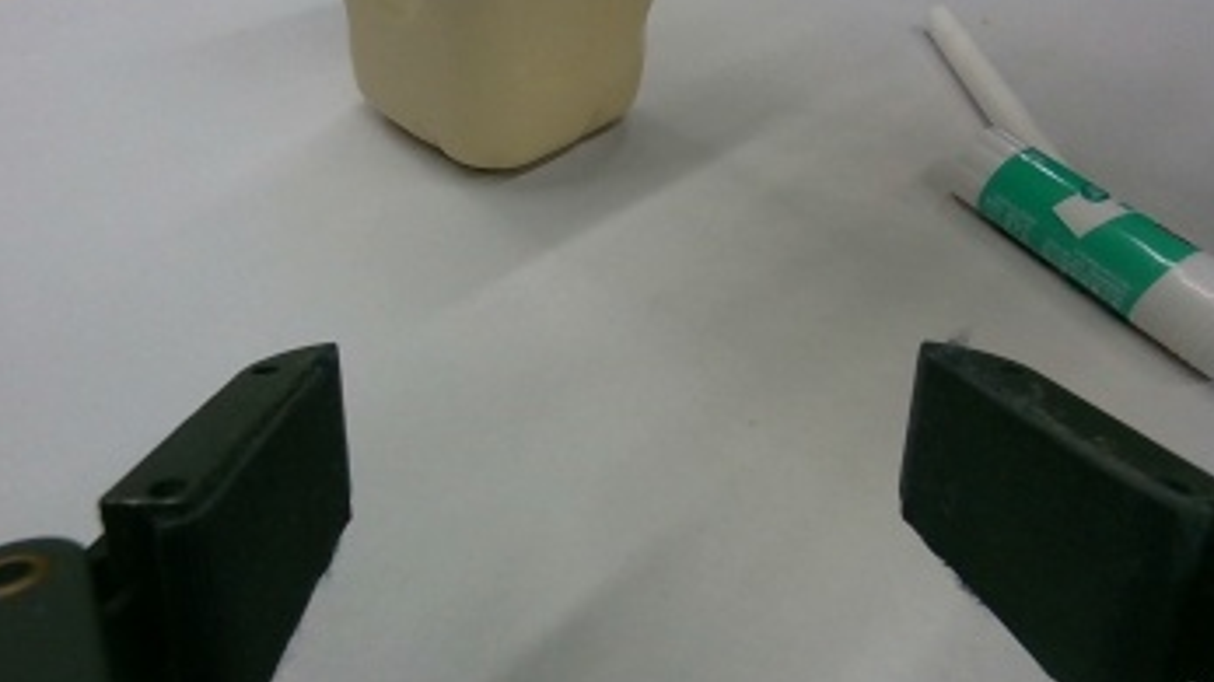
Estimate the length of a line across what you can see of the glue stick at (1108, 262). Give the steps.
True size ≈ 2.5 cm
Edge pixels: (1091, 291), (1140, 214)
Apparent size = √((1140 − 1091)² + (291 − 214)²) = 91 px
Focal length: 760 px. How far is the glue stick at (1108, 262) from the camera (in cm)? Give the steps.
Distance = focal length × true size ÷ apparent size = 760 × 2.5 ÷ 91 = 20.9 cm
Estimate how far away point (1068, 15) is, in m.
0.390
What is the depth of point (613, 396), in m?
0.192
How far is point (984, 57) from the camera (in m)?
0.350
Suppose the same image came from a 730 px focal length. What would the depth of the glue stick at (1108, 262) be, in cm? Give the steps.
Distance = focal length × true size ÷ apparent size = 730 × 2.5 ÷ 91 = 20.1 cm
